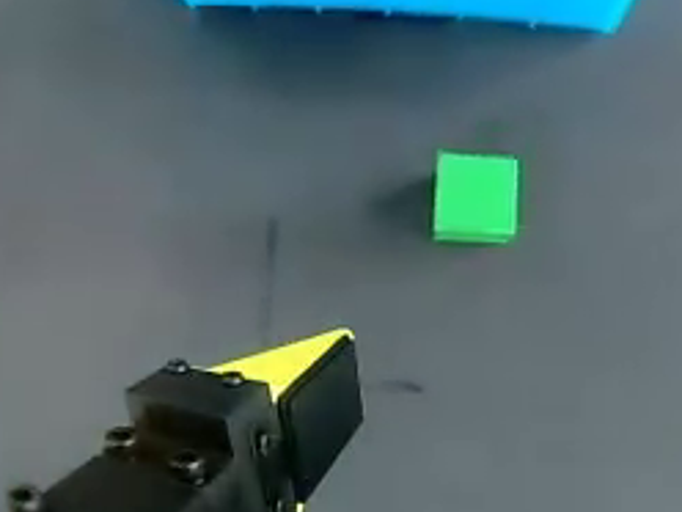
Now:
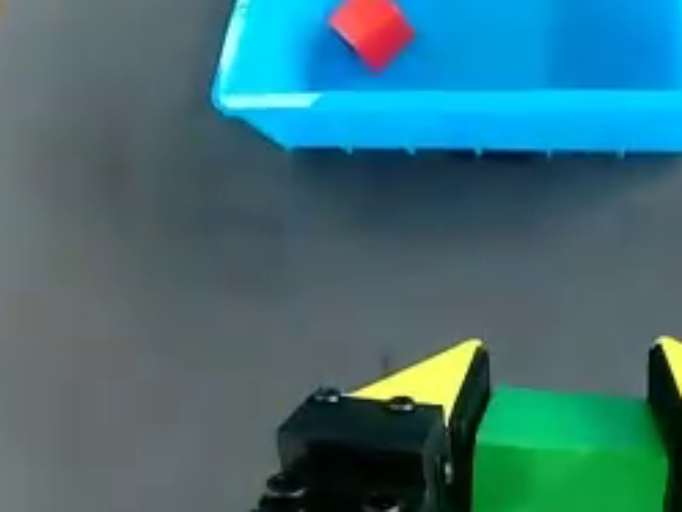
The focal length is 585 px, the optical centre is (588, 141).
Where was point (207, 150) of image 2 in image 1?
out of view
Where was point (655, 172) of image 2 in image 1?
[566, 46]
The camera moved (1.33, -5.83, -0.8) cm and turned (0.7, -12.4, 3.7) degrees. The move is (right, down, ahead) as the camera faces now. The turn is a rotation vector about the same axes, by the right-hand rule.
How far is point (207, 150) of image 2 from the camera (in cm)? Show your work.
Match in image 1: out of view, so can't triangulate
Estimated depth ≈ 28.4 cm
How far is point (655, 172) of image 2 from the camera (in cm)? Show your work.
Match in image 1: (566, 46)
Lens distortion: small
Without the rotation = (566, 46) rotated by (-0.7, 12.4, -3.7) degrees = (688, 50)
Parallax in y = 50 − 172 = -122 px
Pixels from centre = 50 − 141 = -91 px
Depth = (focal length × move down − pixels from centre × move ahead) ÷ parallax = (585 × (-5.83) − (-91) × (-0.8)) ÷ (-122) = (-3410.55 − 72.8) ÷ (-122) = -3483.35 ÷ (-122) = 28.6 cm
